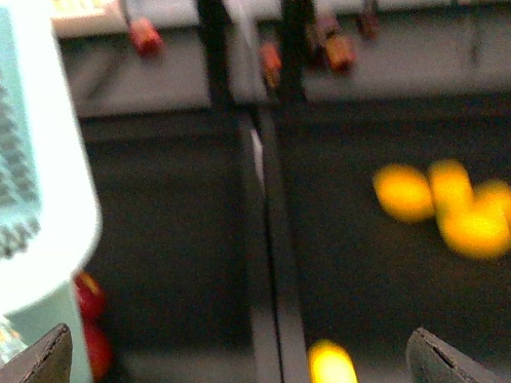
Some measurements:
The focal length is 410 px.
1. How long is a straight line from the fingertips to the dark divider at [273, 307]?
around 436 millimetres
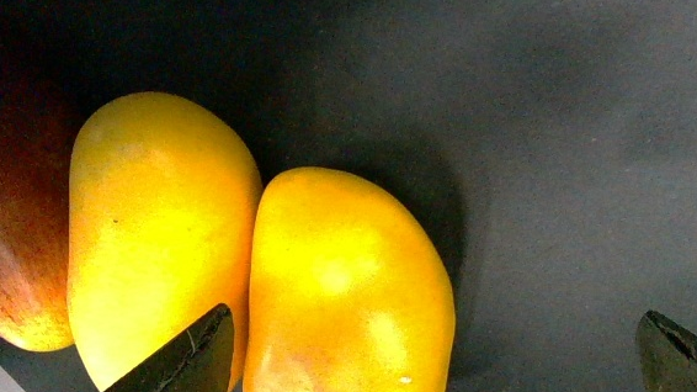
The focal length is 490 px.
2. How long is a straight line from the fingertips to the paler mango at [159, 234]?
around 74 millimetres
